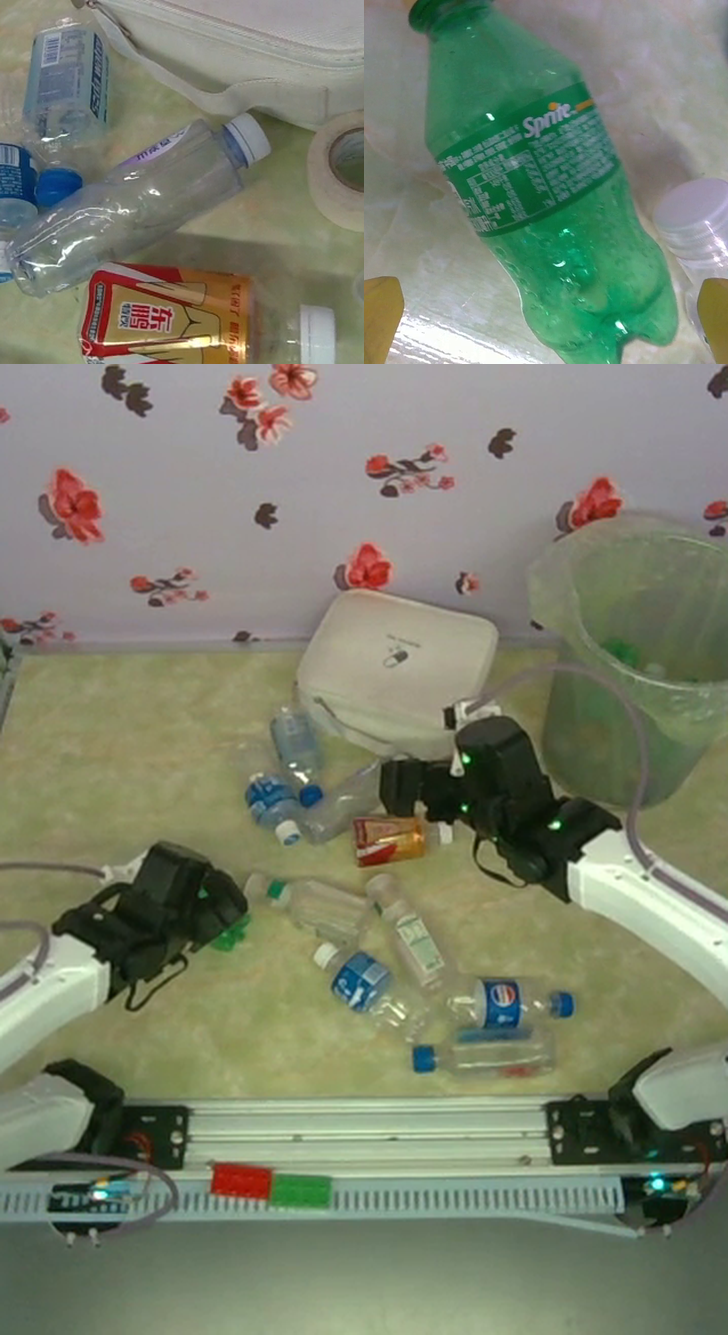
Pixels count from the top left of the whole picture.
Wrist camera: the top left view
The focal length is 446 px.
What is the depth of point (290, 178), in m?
0.303
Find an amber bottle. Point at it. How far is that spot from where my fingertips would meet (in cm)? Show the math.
Where the fingertips would meet: at (161, 311), depth ≈ 9.3 cm
Amber bottle: at (184, 325), depth ≈ 22.4 cm
Forward = object depth - fingertip depth = 22.4 - 9.3 = 13.1 cm
Right of the fingertips ≈ 1.4 cm
Down from the fingertips ≈ 5.9 cm
Total distance = sqrt(forward^2 + right^2 + down^2) = sqrt(13.1^2 + 1.4^2 + 5.9^2) = 14.4 cm
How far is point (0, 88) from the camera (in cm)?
35.4
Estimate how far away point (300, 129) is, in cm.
31.8
